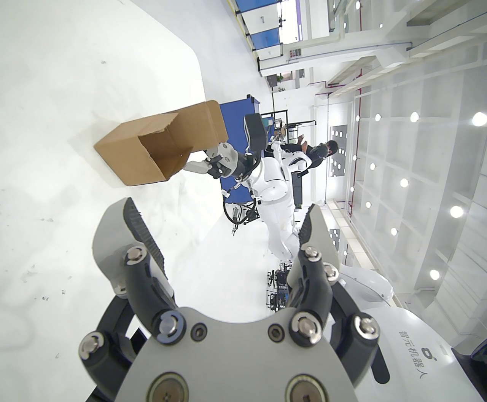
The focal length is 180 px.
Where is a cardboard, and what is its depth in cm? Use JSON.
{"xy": [127, 145], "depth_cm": 25.7}
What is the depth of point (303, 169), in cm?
242.3
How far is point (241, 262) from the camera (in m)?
3.977
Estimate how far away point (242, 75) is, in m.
4.265
